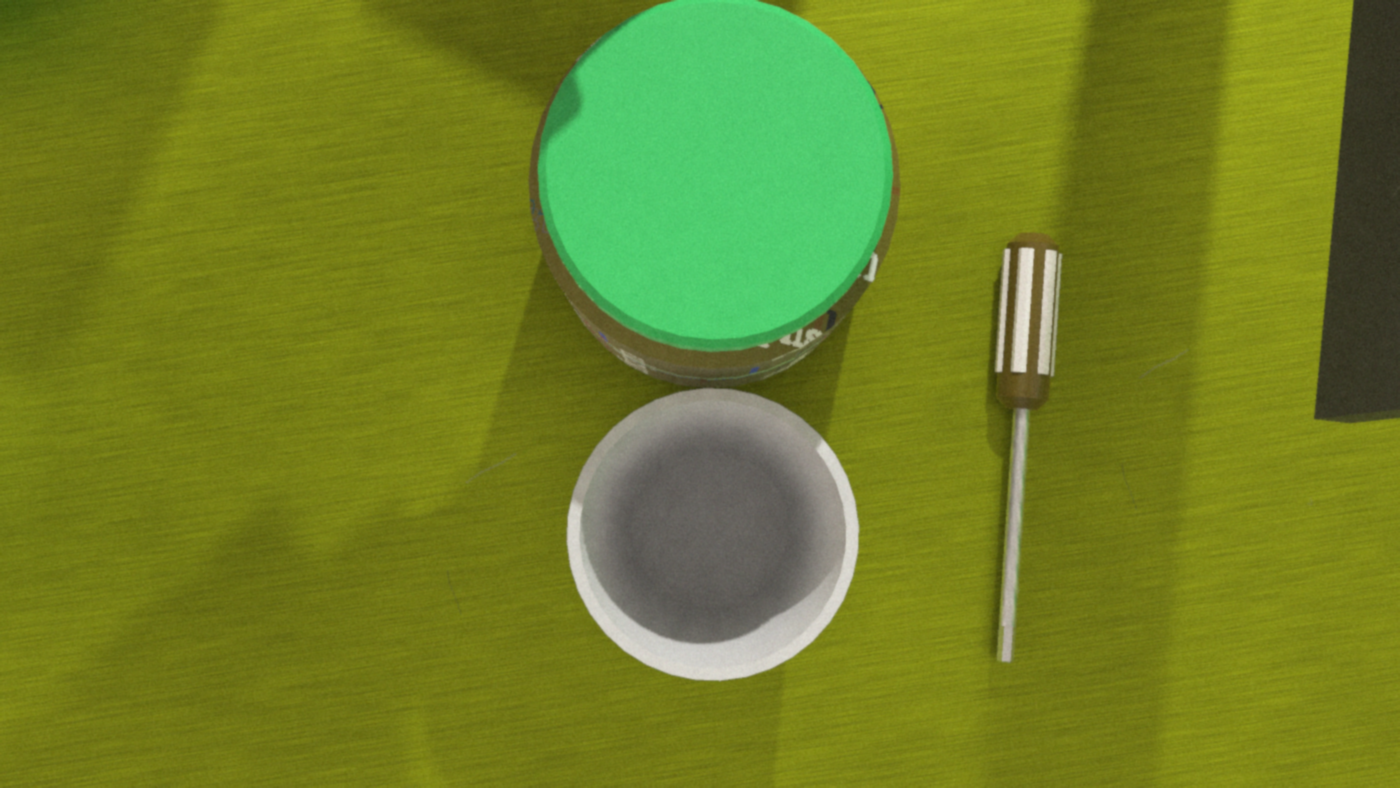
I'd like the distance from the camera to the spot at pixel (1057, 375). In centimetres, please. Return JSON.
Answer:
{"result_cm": 59.9}
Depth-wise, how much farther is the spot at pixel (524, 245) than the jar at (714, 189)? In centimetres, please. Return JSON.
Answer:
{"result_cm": 11.8}
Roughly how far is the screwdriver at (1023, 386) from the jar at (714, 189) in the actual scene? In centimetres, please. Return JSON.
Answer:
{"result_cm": 14.1}
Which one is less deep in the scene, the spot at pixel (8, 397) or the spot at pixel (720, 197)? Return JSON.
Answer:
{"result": "spot at pixel (720, 197)"}
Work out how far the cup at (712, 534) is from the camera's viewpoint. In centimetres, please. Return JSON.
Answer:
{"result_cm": 59.2}
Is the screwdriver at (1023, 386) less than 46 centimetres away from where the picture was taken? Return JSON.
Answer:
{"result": false}
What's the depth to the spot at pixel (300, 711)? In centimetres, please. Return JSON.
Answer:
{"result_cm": 59.3}
